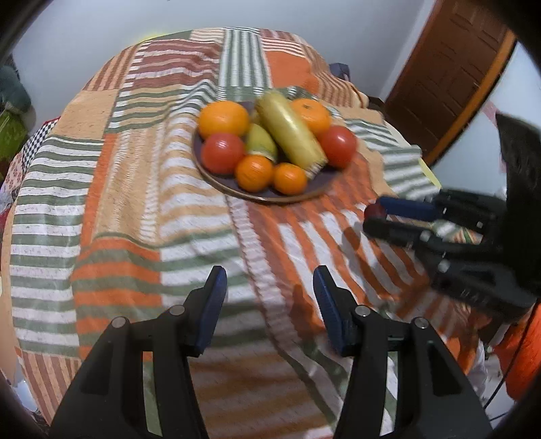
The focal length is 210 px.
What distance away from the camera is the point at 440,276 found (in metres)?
0.08

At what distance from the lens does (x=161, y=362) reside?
4.8 centimetres

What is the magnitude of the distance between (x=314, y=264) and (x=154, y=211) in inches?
6.60

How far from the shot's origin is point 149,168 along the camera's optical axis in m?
0.22

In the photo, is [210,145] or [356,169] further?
[356,169]

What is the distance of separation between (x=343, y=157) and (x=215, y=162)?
0.447ft

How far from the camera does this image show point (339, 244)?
19.1cm

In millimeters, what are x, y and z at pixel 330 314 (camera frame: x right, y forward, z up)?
(27, 85, -44)

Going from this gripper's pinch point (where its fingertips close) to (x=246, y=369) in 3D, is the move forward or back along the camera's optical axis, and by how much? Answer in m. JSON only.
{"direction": "back", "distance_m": 0.020}

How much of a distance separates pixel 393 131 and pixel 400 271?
0.35m

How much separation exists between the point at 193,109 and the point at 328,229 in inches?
9.23

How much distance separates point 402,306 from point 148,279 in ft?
0.75

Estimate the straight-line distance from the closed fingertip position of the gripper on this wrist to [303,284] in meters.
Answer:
0.05

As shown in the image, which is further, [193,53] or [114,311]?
[193,53]

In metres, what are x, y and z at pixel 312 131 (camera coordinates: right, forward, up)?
(0.049, 0.232, 0.105)

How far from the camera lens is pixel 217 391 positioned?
0.10 m

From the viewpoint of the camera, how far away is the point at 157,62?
274 millimetres

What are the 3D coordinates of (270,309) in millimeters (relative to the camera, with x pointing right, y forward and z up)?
(-1, 150, -71)

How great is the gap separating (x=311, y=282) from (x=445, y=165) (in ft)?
4.46

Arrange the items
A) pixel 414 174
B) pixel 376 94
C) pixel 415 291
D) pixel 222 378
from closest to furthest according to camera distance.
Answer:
pixel 222 378 < pixel 415 291 < pixel 414 174 < pixel 376 94

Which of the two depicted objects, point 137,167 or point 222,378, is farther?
point 137,167

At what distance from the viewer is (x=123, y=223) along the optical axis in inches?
6.45

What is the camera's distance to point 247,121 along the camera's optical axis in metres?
0.23

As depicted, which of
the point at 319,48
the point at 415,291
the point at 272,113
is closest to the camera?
the point at 415,291

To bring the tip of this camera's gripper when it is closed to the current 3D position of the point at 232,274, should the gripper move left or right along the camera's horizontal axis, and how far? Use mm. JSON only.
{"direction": "left", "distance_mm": 31}

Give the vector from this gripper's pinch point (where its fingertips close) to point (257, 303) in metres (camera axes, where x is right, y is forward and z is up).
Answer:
(-0.011, 0.022, -0.032)

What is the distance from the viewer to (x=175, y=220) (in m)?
0.18
